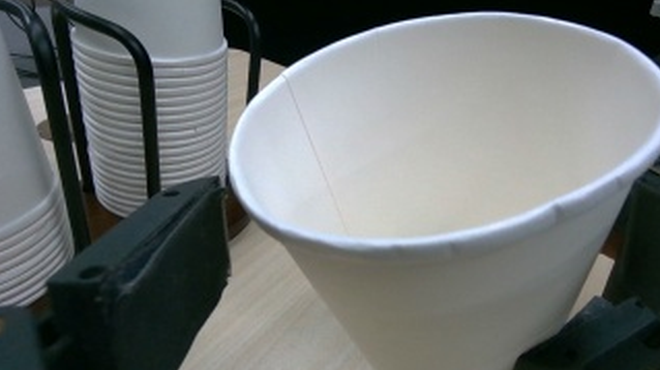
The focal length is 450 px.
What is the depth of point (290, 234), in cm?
6.7
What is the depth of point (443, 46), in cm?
11.7
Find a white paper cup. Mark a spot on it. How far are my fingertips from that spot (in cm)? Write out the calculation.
Where the fingertips would meet: at (429, 191), depth ≈ 11.4 cm
White paper cup: at (443, 147), depth ≈ 12.7 cm
Forward = object depth − fingertip depth = 12.7 − 11.4 = 1.3 cm
Right of the fingertips ≈ 0.5 cm
Down from the fingertips ≈ -1.1 cm
Distance = √(forward² + right² + down²) = √(1.3² + 0.5² + (-1.1)²) = 1.8 cm
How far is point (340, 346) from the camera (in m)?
0.23
